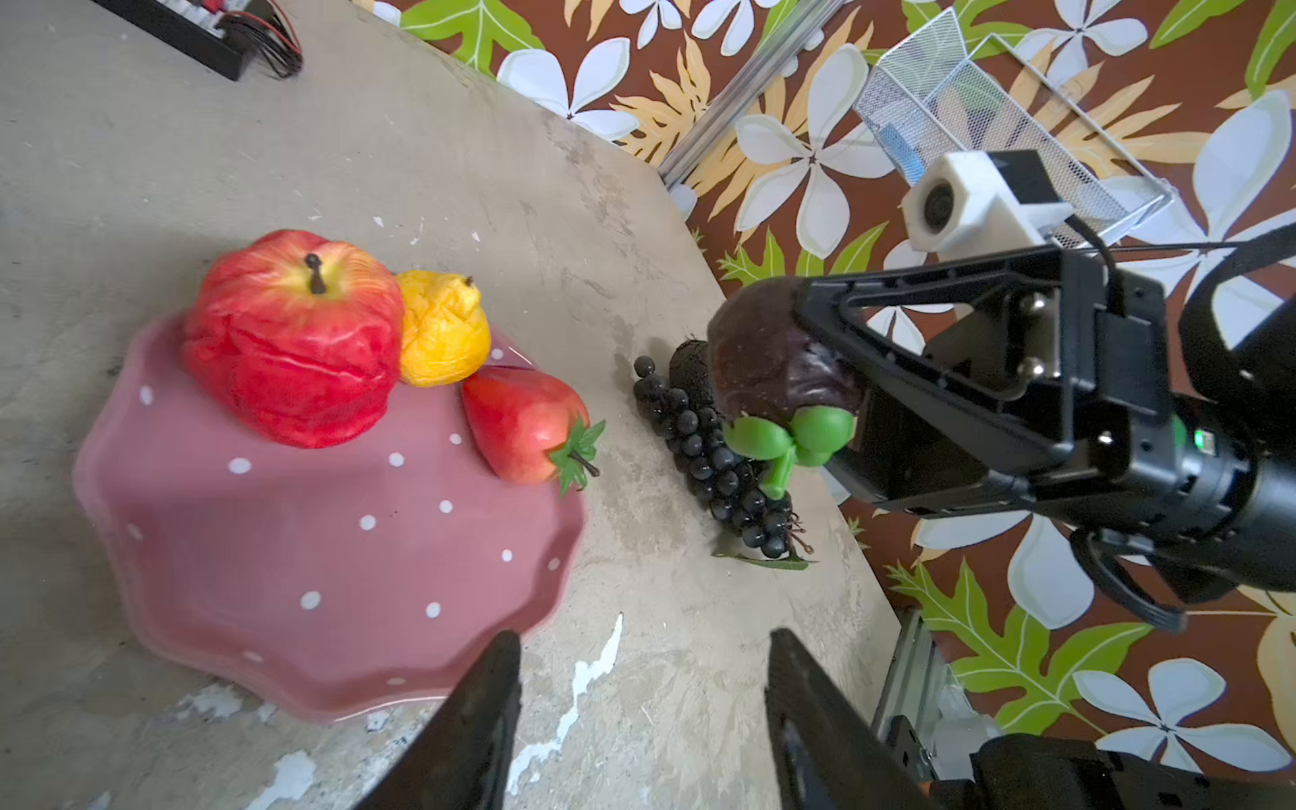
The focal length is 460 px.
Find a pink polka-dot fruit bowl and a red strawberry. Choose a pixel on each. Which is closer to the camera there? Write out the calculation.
Pink polka-dot fruit bowl: pixel (330, 575), depth ≈ 18.0 cm
Red strawberry: pixel (528, 417), depth ≈ 22.7 cm
Depths: 18.0 < 22.7
Closer: pink polka-dot fruit bowl
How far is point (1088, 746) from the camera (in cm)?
30.2
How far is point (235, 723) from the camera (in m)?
0.151
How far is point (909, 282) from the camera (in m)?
0.147
